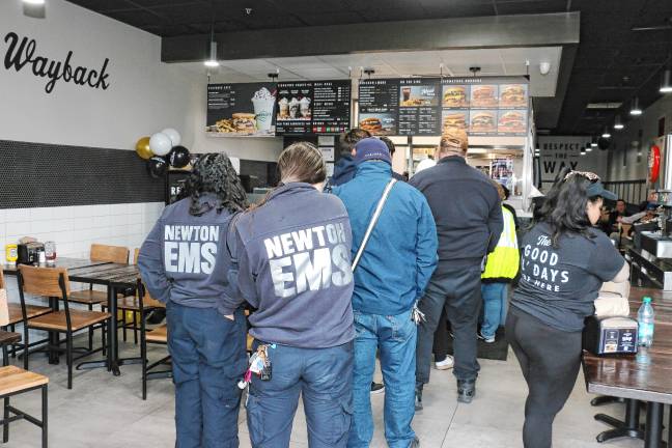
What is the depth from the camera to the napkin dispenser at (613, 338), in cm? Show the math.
Edge pixels: (582, 335), (637, 335)
Real span across the line of sight ≈ 23.0 cm
Apparent span = 637 − 582 = 55 px
Focal length ≈ 590 px
Depth = focal length × real span ÷ apparent span = 590 × 23.0 ÷ 55 = 246.7 cm
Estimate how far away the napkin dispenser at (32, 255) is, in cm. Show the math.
Edge pixels: (17, 251), (44, 251)
Real span across the line of sight ≈ 23.6 cm
Apparent span = 44 − 17 = 27 px
Depth = focal length × real span ÷ apparent span = 590 × 23.6 ÷ 27 = 515.7 cm
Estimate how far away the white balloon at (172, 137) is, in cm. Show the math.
Edge pixels: (166, 128), (179, 144)
Real span across the line of sight ≈ 24.4 cm
Apparent span = √((179 − 166)² + (144 − 128)²) = 21 px
Depth = focal length × real span ÷ apparent span = 590 × 24.4 ÷ 21 = 685.5 cm
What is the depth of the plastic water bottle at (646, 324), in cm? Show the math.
Edge pixels: (646, 295), (646, 347)
Real span across the line of sight ≈ 23.3 cm
Apparent span = 347 − 295 = 52 px
Depth = focal length × real span ÷ apparent span = 590 × 23.3 ÷ 52 = 264.4 cm
